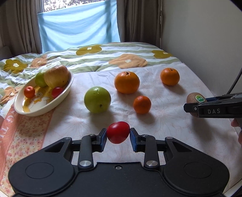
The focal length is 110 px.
| spatial distance the small mandarin at <142, 102> to the red tomato at <118, 131> (inches) | 4.0 |
| lens-to-wall at <204, 38> distance (inches) | 22.7 |
| the green apple at <97, 99> camera distance (inches) | 8.1 |
| farther from lens, the red tomato at <118, 131> or the small mandarin at <142, 102> | small mandarin |
| the flowered quilt at <106, 53> ↔ the green apple at <97, 99> distance (inches) | 33.3 |
